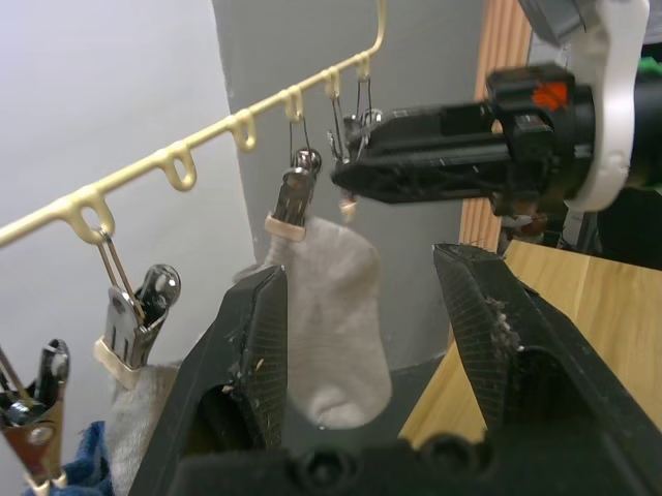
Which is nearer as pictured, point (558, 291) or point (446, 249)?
point (446, 249)

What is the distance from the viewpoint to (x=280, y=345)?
89 millimetres

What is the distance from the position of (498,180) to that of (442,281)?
7.1 centimetres

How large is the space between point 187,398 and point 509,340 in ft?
0.172

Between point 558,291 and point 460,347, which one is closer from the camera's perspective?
point 460,347

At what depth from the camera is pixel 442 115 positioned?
18.2cm

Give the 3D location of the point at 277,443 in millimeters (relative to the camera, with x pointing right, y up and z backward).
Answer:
(-10, -36, -76)

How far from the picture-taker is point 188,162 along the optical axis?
0.131 metres

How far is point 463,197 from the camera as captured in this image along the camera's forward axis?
0.162 m

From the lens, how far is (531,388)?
6.7 centimetres

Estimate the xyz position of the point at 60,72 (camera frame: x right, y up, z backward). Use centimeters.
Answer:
(-41.8, 27.2, -61.5)

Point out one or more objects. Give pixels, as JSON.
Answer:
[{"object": "blue sock", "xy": [94, 455]}]

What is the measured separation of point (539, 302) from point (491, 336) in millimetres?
11

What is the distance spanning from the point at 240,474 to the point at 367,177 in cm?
12.5

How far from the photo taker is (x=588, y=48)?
141mm

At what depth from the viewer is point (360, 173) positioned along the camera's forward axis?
0.162 metres

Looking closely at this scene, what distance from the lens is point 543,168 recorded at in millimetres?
151

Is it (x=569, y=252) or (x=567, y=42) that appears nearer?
(x=567, y=42)
